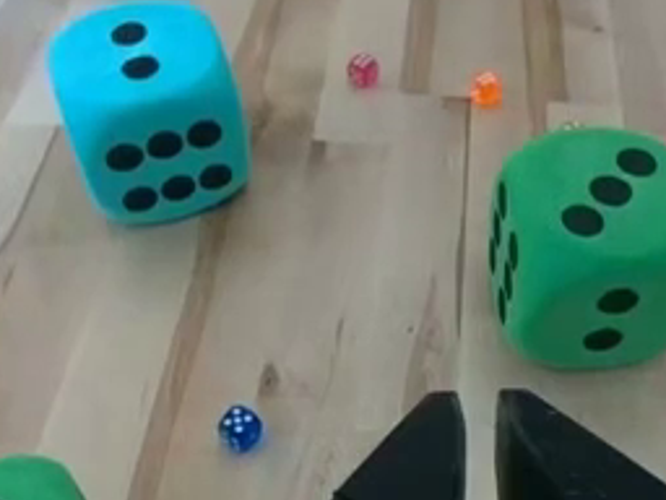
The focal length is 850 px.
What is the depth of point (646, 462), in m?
0.354
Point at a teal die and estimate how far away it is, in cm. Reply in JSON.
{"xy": [141, 69], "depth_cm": 38.5}
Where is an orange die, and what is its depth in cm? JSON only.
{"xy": [487, 84], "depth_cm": 48.7}
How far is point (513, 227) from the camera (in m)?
0.345
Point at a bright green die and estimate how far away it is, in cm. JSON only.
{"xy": [597, 204], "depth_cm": 33.6}
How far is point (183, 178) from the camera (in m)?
0.410
